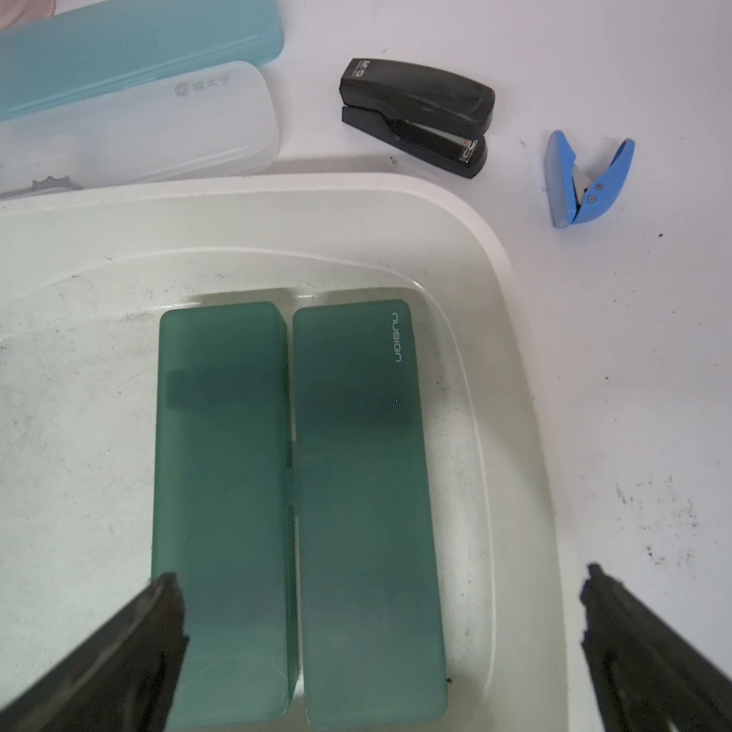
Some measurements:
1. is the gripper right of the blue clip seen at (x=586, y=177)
No.
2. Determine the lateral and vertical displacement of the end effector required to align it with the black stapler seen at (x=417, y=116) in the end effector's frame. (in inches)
Right: 1.0 inches, then up: 4.0 inches.
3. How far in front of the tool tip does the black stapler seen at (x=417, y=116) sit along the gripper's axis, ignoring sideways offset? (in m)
~0.237 metres.
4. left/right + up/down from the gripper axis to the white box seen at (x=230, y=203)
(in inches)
Left: 2.9 inches, then up: 2.5 inches.
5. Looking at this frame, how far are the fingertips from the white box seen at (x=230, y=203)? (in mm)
~183 millimetres.
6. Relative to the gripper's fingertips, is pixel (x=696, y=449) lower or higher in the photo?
Higher.
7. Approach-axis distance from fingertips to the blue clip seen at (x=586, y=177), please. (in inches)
~8.9 inches.
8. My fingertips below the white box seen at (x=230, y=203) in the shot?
Yes.
